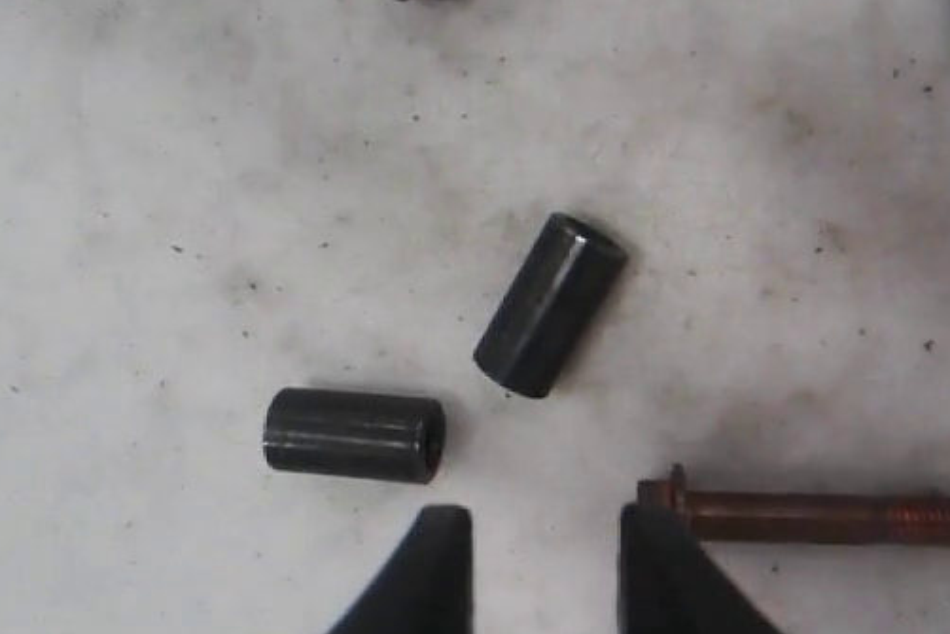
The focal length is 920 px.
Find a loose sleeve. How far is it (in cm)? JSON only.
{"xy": [547, 303], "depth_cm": 17.6}
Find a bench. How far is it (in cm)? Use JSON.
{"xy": [169, 184], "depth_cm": 20.1}
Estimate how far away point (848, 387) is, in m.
0.182
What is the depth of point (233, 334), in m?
0.204
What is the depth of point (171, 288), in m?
0.205
